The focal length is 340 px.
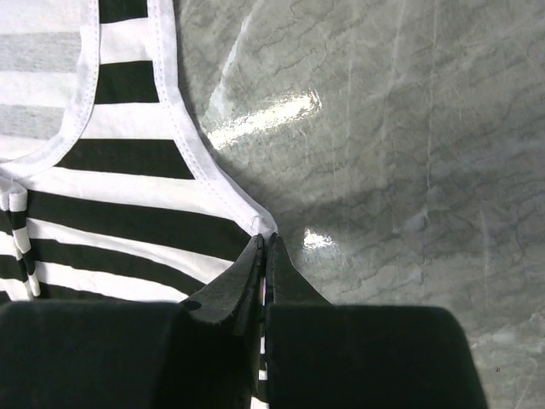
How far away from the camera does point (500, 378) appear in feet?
0.51

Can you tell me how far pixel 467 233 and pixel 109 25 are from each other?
0.621 feet

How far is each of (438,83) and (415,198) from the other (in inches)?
1.82

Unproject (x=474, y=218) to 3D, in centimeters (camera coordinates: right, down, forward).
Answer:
(8.1, 0.6, 13.7)

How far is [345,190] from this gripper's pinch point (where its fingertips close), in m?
0.04

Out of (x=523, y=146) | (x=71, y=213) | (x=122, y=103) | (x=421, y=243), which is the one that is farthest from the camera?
(x=71, y=213)

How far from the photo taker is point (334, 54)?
13.5 cm

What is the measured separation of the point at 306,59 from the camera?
0.456 feet

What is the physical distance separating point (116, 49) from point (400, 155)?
14.3 cm

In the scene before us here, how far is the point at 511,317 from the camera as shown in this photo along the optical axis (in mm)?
145

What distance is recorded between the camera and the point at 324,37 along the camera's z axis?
13.4 centimetres

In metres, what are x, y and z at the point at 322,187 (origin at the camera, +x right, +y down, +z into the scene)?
(0.020, -0.007, 0.155)

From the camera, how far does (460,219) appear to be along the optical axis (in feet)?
0.46

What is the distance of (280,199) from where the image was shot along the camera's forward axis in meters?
0.16

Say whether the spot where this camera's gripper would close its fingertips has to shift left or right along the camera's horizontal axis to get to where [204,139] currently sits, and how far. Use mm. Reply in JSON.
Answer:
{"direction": "left", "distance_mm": 32}

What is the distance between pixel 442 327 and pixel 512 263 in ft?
0.44

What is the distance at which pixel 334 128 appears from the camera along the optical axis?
0.14 metres

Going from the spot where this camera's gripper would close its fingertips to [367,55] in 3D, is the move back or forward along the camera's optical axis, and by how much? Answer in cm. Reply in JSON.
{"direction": "back", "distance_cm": 1.8}

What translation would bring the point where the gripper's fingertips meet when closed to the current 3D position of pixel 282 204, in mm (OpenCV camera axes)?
(7, -17, 15)

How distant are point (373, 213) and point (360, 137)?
0.03 meters

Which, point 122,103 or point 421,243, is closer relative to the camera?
point 421,243

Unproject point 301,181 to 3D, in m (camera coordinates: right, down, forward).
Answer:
(0.011, -0.010, 0.157)

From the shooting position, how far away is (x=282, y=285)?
0.09m

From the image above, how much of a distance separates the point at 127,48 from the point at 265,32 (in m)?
0.07

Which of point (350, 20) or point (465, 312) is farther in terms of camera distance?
point (465, 312)

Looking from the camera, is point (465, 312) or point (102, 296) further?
point (102, 296)

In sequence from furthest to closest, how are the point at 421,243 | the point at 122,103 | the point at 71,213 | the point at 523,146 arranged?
1. the point at 71,213
2. the point at 122,103
3. the point at 421,243
4. the point at 523,146
